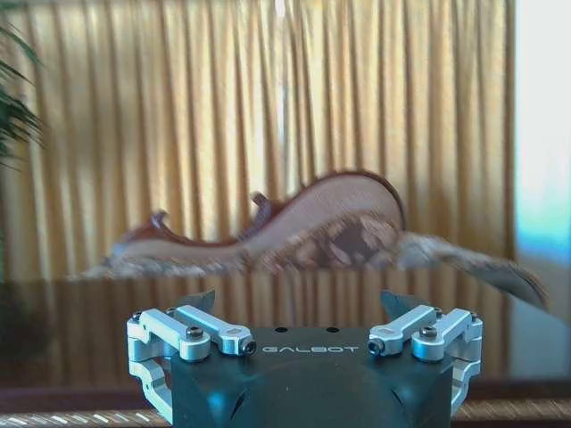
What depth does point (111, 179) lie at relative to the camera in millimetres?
2489

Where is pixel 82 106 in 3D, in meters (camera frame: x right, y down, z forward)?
(-1.405, -0.776, 2.438)

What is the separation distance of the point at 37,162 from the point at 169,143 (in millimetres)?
958

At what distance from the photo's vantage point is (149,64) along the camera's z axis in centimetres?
241.5

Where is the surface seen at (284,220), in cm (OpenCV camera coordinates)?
(1.2, 2.3, 192.8)

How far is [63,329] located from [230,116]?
6.948 ft

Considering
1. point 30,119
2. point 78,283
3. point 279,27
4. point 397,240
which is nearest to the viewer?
point 78,283

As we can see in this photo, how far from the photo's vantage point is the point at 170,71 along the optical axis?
2418mm

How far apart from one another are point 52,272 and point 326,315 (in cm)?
263.5

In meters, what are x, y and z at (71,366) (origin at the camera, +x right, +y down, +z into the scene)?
(-0.238, 0.171, 0.392)

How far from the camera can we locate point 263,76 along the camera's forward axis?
240.5 cm

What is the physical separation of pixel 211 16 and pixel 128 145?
3.501 feet

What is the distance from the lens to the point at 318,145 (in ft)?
8.13

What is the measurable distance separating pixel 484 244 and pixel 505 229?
0.18 m

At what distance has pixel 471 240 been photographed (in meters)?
2.50

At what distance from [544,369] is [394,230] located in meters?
1.39

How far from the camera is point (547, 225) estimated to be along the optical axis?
1.82 m

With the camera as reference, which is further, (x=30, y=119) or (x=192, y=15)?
(x=192, y=15)

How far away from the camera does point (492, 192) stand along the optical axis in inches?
97.09

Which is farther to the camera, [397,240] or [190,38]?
[190,38]

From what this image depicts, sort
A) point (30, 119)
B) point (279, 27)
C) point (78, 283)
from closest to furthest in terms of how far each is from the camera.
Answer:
point (78, 283) < point (30, 119) < point (279, 27)

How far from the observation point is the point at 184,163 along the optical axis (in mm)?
2467
